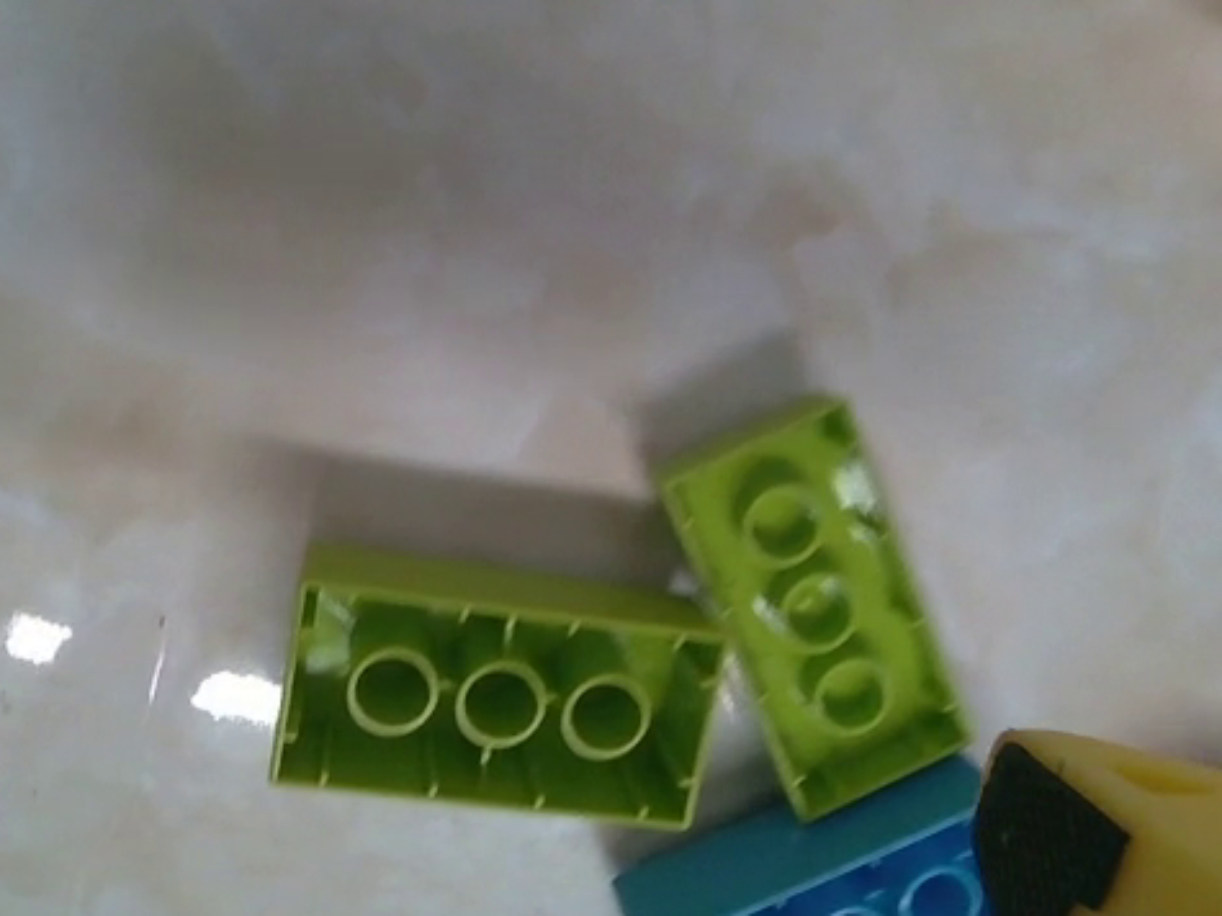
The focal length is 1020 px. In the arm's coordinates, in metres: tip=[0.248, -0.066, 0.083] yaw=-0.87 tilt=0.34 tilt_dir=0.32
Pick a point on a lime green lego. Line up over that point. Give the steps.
Lime green lego: at (443, 680)
Going straight down, the gripper lands at: (424, 582)
Offset right in the image ≈ 0.003 m
Offset up in the image ≈ -0.015 m
Image right, in the arm's axes = (cos(yaw), sin(yaw)) = (cos(-0.87), sin(-0.87)) = (0.645, -0.764)
Image up, in the arm's axes = (-sin(yaw), cos(yaw)) = (0.764, 0.645)
Move = offset right × image right + offset up × image up = 0.003 × (0.645, -0.764) + (-0.015) × (0.764, 0.645) = (-0.010, -0.012) m
Goal = tip + move = (0.248, -0.066) + (-0.010, -0.012) = (0.238, -0.078) m
Distance to move = √((-0.010)² + (-0.012)²) = 0.016 m
Lined up before moving (within 0.02 m)? 0.016 < 0.02, so yes
